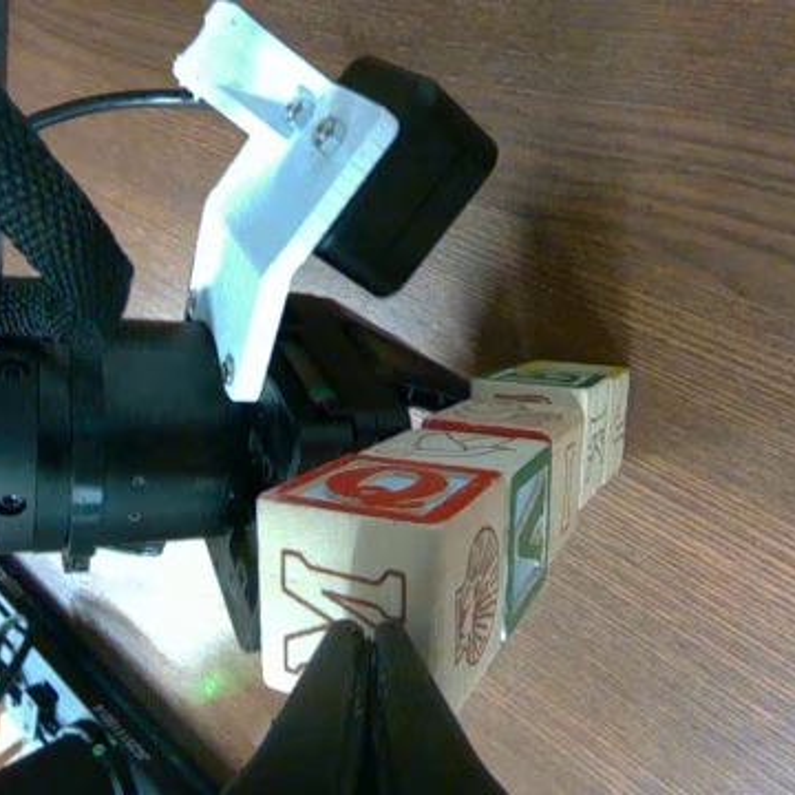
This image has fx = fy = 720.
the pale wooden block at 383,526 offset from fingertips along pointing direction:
0.007 meters
